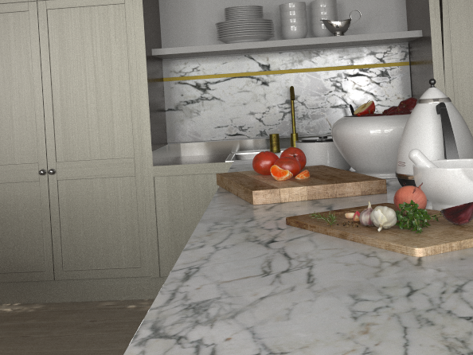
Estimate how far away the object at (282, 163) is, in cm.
166.4
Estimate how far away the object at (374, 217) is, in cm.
109.7
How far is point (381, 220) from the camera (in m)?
1.022
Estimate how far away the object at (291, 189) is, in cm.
165.8
